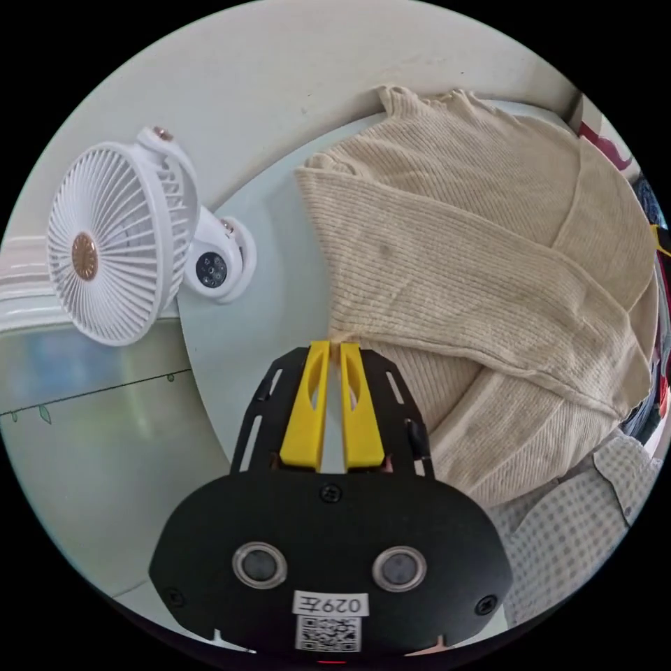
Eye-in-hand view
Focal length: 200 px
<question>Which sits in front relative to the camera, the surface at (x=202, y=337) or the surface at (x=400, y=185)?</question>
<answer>The surface at (x=400, y=185).</answer>
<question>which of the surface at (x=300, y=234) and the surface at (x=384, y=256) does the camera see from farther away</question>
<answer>The surface at (x=300, y=234).</answer>
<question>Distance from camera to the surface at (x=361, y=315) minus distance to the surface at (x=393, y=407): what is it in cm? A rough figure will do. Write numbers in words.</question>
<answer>Eight centimetres.</answer>
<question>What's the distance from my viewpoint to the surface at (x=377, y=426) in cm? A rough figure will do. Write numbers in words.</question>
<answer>Seven centimetres.</answer>
